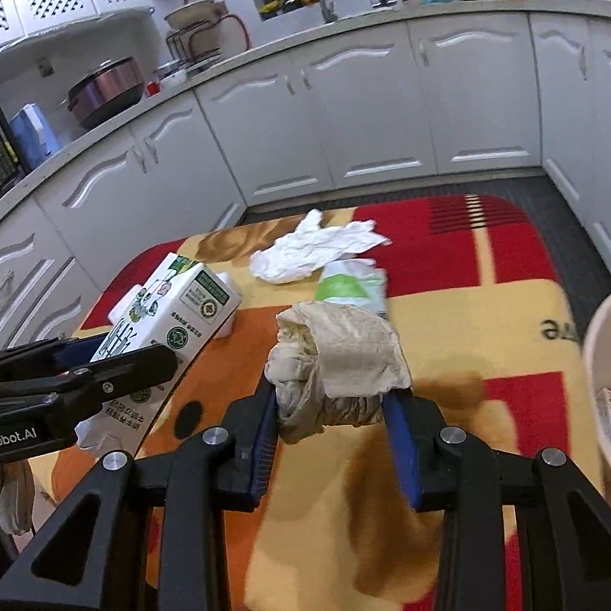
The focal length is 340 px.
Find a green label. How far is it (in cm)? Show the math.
Location: (340, 285)
Endpoints: (317, 287), (362, 285)
Apparent size = √((362 − 317)² + (287 − 285)²) = 45 px
True size ≈ 3.6 cm
Depth = focal length × true size ÷ apparent size = 340 × 3.6 ÷ 45 = 27.2 cm
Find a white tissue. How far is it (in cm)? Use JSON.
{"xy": [303, 250], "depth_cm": 30.4}
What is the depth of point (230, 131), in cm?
130.1
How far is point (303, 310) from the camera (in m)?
0.120
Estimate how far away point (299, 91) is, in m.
1.148
